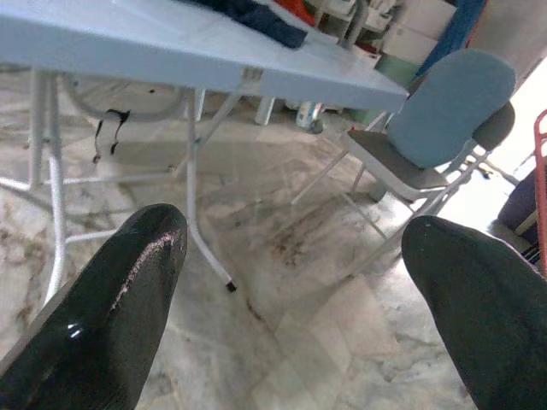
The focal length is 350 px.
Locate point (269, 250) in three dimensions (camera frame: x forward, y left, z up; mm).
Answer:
(1255, 24, -165)

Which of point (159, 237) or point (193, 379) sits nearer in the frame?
point (159, 237)

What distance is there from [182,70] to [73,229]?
2.682ft

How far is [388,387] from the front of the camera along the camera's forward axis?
1.01m

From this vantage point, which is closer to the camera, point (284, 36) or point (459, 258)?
point (459, 258)

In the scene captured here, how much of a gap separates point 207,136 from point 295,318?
604 mm

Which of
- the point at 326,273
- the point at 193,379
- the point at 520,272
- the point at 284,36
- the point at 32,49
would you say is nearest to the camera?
the point at 520,272

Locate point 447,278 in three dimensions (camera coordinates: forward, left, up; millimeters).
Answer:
(83, -41, -17)

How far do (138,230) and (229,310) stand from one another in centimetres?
98.3

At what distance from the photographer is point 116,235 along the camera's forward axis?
78mm

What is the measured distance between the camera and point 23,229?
3.165ft

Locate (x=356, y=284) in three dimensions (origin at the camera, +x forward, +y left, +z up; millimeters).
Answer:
(1294, -298, -298)

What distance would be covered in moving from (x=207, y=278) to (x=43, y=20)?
848 mm

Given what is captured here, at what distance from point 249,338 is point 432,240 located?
956 millimetres

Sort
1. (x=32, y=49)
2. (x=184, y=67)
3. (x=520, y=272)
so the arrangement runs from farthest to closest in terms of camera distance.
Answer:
(x=184, y=67)
(x=32, y=49)
(x=520, y=272)

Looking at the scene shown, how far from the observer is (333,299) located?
47.03 inches

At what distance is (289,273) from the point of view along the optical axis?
3.956ft

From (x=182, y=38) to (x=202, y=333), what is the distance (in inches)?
29.49

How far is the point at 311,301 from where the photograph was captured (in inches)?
45.19

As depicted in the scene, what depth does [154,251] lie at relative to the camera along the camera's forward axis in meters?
0.08

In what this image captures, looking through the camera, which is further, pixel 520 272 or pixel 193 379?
pixel 193 379

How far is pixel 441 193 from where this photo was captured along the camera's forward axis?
48.78 inches

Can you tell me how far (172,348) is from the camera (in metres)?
0.87
